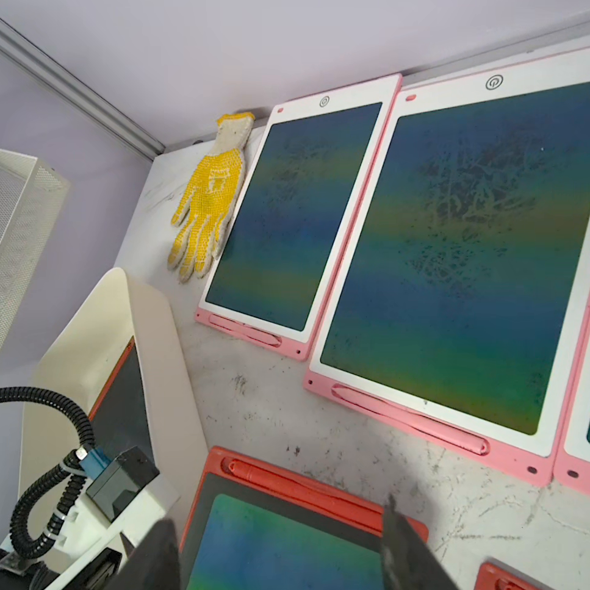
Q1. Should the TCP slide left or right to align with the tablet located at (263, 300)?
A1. Left

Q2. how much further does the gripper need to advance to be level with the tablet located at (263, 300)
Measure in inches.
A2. 13.1 in

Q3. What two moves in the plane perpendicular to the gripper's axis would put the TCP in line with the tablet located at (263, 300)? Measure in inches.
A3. Left 0.6 in, down 4.0 in

